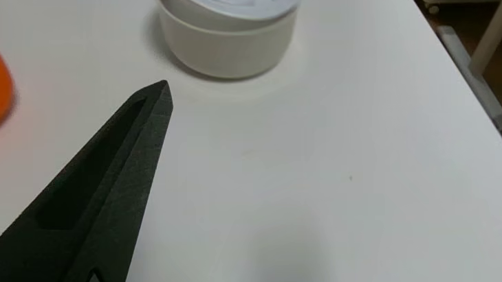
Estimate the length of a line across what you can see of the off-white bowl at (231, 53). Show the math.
Physical size ≈ 9.7 cm
Opposite edges: (160, 23), (286, 50)
Apparent size = sqrt((286 - 160)^2 + (50 - 23)^2) = 129 px
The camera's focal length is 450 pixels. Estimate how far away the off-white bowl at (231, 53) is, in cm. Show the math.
Distance = focal length * physical size / apparent size = 450 * 9.7 / 129 = 33.8 cm
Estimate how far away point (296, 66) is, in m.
0.383
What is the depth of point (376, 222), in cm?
29.1
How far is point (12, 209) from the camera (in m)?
0.262
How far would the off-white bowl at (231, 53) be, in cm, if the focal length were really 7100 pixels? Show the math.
Distance = focal length * physical size / apparent size = 7100 * 9.7 / 129 = 533.9 cm
